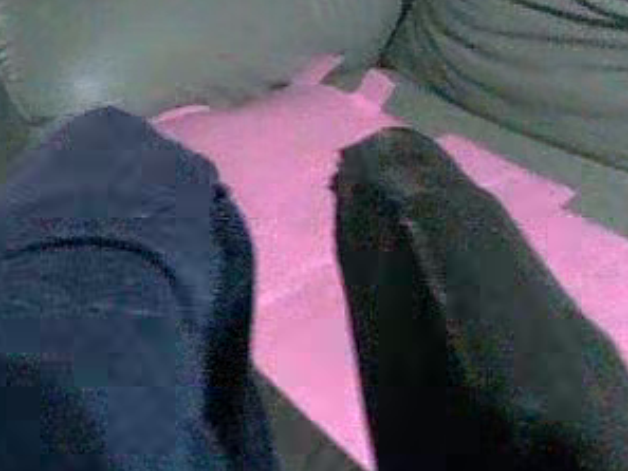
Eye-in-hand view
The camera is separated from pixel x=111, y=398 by 2.8 inches.
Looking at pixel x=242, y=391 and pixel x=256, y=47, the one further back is pixel x=256, y=47.
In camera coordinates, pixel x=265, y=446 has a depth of 4.1 inches.
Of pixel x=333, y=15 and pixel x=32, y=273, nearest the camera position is pixel x=32, y=273.
